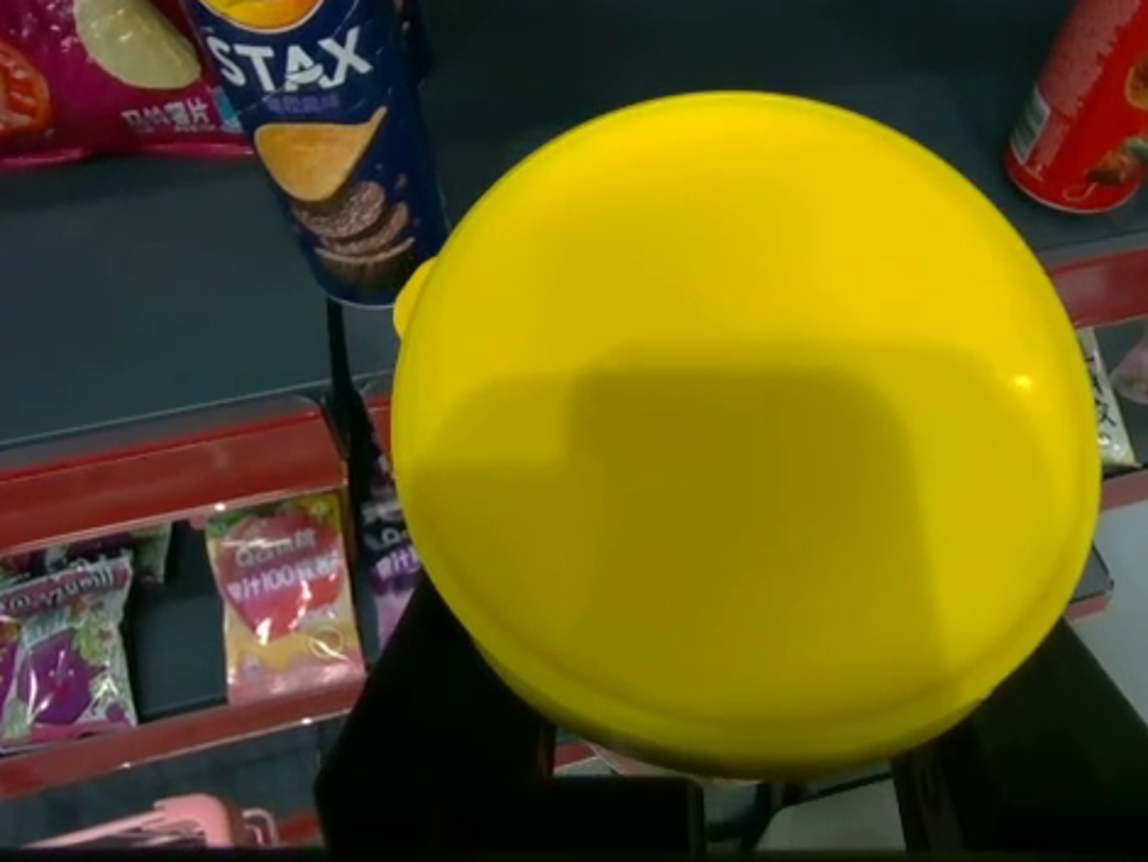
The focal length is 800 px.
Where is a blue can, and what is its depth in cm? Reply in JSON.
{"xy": [306, 45], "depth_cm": 24.2}
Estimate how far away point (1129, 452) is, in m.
0.822
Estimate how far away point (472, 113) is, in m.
0.411
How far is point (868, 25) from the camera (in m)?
0.466
